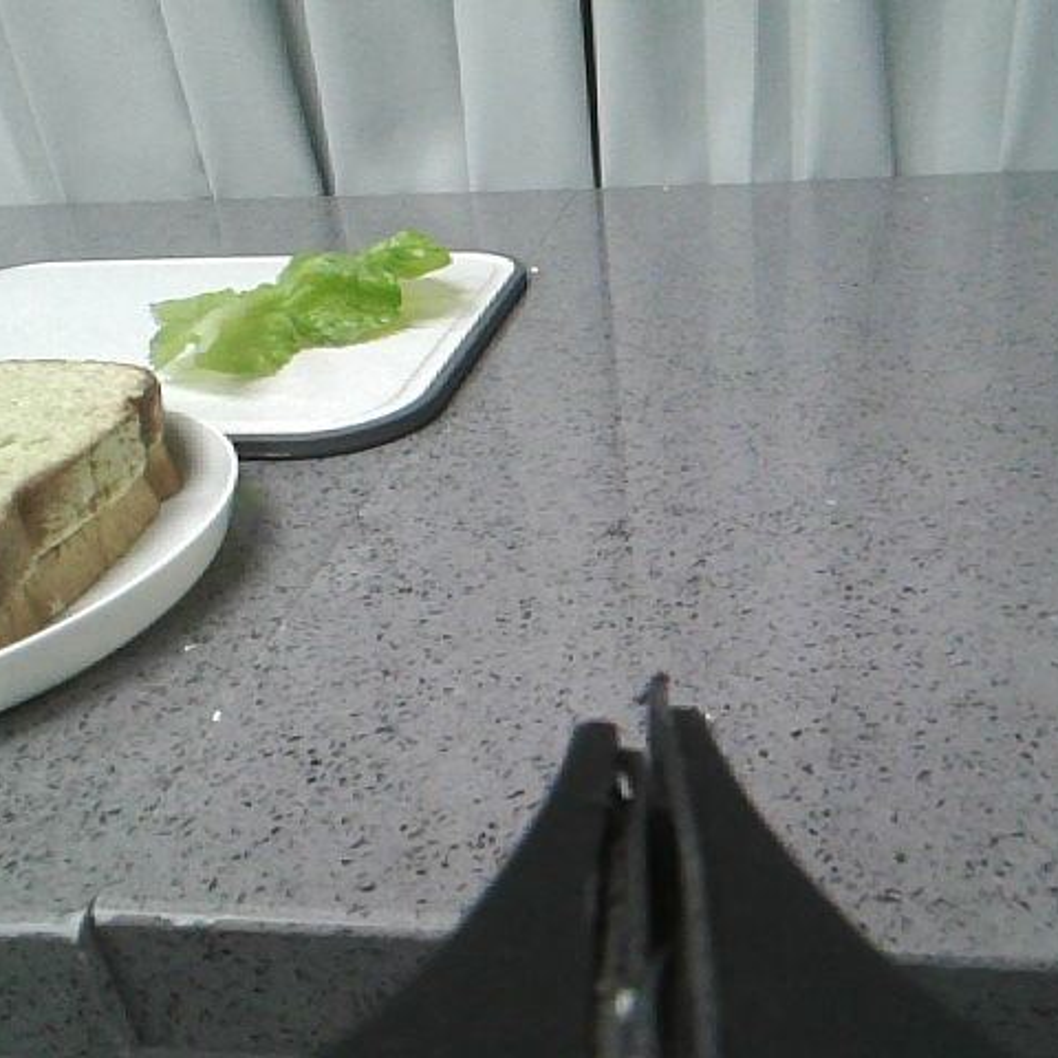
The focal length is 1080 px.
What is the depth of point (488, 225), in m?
0.67
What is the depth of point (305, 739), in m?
0.25
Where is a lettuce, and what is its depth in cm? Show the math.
Pixel: (331, 298)
Edges: (150, 359), (451, 257)
Size in pixels = sqrt((451 - 150)^2 + (359 - 257)^2) = 318 px
Real size ≈ 13.8 cm
Distance = focal length * real size / size in pixels = 1080 * 13.8 / 318 = 46.9 cm
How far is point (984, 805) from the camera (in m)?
0.22
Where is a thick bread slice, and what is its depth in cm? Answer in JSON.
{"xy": [47, 468], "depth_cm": 29.1}
